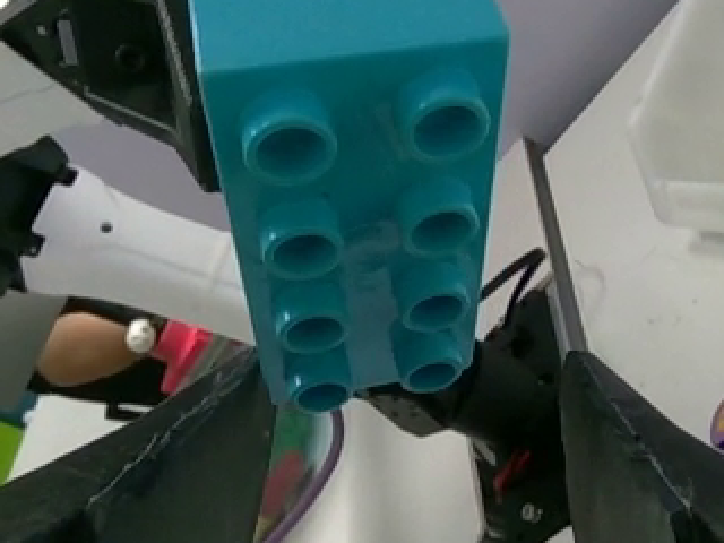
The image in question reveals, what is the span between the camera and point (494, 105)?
0.092m

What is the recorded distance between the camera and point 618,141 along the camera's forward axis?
66.3cm

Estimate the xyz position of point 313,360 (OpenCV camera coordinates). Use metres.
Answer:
(-0.007, 0.013, 0.127)

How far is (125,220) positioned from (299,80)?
448mm

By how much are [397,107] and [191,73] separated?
4.5 cm

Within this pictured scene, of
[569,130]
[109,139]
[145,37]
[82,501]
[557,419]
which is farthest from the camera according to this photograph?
[109,139]

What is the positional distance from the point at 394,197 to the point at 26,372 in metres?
1.002

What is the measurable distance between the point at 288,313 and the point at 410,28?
1.61 inches

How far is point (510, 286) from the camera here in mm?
713

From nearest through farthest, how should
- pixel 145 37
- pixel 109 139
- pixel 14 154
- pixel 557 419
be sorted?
pixel 145 37, pixel 14 154, pixel 557 419, pixel 109 139

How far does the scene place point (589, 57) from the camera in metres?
0.753

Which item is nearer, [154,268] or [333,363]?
[333,363]

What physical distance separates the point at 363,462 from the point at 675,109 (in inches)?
18.46

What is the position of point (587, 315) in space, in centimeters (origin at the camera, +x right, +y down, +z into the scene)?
(15.6, 3.1, 60.6)

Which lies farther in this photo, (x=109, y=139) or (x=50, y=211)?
(x=109, y=139)

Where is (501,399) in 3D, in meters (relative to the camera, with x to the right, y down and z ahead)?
(0.090, 0.082, 0.568)

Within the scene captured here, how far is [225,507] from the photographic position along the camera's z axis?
0.122 meters

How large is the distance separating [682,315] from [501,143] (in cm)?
33.8

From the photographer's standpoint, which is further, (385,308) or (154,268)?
(154,268)

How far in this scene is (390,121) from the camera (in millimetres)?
93

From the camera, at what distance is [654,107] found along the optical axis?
1.647ft

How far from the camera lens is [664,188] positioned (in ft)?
1.661

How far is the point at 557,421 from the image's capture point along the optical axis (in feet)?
1.847
